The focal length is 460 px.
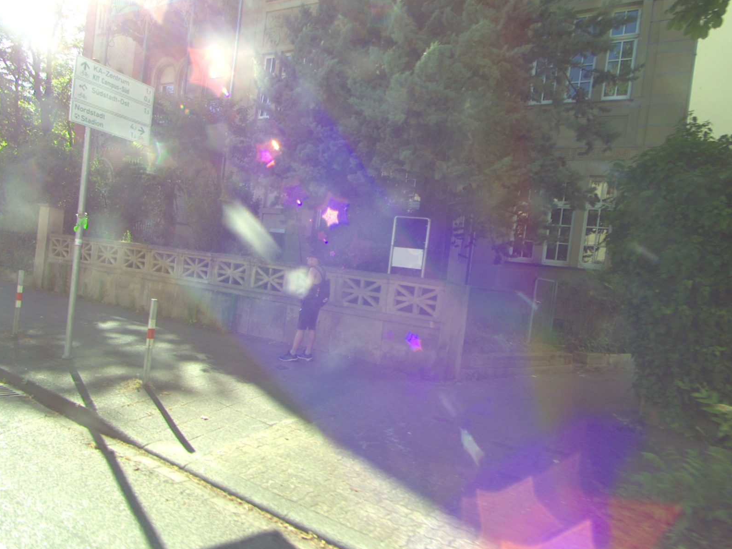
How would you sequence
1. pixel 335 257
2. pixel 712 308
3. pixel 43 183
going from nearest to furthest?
pixel 712 308 < pixel 335 257 < pixel 43 183

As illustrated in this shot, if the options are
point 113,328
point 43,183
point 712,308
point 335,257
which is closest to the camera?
point 712,308

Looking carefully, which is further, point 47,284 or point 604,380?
point 47,284

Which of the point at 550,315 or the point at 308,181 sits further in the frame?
the point at 550,315

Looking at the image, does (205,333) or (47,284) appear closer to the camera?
(205,333)

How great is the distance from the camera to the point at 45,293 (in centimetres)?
1083

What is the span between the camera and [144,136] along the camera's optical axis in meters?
6.03

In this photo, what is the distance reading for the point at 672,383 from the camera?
533cm

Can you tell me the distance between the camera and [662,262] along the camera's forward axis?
519 cm

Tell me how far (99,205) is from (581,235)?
12835mm

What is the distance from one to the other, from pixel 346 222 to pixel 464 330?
15.8 feet

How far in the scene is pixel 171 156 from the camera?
10.0 metres

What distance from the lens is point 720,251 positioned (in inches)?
192

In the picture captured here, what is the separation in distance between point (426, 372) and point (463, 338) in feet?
2.44

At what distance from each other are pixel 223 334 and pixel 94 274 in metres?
4.27

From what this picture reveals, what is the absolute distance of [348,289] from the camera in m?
7.48

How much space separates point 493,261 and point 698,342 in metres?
7.39

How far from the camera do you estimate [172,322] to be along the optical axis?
29.2 ft

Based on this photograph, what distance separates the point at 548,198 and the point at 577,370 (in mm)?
3316

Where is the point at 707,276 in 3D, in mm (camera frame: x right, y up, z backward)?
(3583, -26, -4909)

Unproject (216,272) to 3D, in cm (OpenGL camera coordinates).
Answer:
(-290, 4, -875)

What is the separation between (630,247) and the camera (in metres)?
5.03

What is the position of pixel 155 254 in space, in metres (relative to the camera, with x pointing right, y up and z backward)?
(-4.45, 0.40, -9.50)
